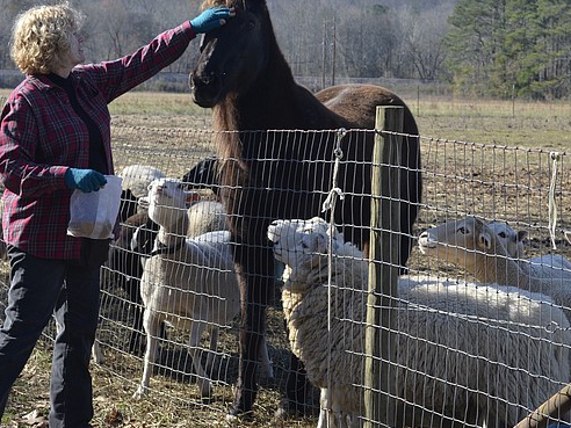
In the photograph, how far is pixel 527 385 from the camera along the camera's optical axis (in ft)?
17.3

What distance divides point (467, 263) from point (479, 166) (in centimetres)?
1314

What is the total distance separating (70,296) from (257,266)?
4.25ft

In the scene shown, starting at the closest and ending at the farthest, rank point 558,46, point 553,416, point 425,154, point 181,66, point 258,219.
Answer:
point 553,416
point 258,219
point 425,154
point 181,66
point 558,46

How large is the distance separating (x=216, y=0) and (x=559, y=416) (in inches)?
151

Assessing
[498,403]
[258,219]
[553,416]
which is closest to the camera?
[553,416]

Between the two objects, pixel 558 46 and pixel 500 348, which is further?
pixel 558 46

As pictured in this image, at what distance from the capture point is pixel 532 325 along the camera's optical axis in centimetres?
534

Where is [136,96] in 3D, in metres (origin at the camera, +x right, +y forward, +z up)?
(-8.00, 52.92, 6.29)

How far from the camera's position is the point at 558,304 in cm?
638

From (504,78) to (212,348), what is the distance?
7334 centimetres

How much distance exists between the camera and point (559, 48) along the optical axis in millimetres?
77674

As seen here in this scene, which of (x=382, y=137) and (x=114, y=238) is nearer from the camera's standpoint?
(x=382, y=137)

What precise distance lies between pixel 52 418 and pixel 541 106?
2110 inches

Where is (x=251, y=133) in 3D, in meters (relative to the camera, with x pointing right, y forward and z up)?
(-0.24, 6.80, 0.55)

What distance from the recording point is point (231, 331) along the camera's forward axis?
8.89 m

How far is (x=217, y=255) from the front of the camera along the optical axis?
7500 millimetres

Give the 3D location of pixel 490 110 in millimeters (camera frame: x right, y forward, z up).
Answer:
(10471, 50241, 5279)

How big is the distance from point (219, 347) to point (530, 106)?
5159cm

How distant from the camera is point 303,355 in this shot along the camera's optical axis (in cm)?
564

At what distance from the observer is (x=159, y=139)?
2668cm

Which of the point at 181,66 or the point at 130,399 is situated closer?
the point at 130,399

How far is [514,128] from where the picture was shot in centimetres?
3559
